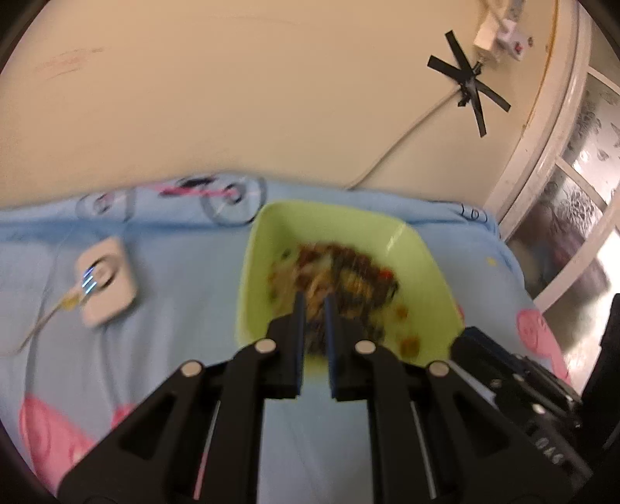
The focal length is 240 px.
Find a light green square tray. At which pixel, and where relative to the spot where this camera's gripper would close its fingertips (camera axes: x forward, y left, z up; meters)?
(351, 223), offset (0.126, -0.042, 0.060)

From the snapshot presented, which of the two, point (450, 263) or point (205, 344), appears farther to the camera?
point (450, 263)

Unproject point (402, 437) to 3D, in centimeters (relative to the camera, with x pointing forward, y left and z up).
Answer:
(4.2, -2.2, -4.7)

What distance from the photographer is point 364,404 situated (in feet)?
0.506

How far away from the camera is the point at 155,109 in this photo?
0.173m

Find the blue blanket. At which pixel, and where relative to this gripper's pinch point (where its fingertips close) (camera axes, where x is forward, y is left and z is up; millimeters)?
[174, 310], offset (42, 116, -19)

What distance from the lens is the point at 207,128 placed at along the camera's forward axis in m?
0.211

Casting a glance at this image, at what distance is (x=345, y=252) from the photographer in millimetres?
256

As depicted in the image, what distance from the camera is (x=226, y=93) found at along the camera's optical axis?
0.191 metres

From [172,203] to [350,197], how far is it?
0.212 meters

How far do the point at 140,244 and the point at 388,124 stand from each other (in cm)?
32.3

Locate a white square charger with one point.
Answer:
[107, 281]

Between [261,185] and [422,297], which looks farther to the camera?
[261,185]

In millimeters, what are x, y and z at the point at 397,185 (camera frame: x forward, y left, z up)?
(342, -130, 94)

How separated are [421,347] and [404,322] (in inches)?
1.33

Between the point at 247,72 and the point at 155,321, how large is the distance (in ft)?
0.791

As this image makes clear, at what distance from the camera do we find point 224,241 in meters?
0.239

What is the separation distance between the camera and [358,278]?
0.233 m

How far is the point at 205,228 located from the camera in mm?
240

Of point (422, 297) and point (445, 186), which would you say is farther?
point (445, 186)
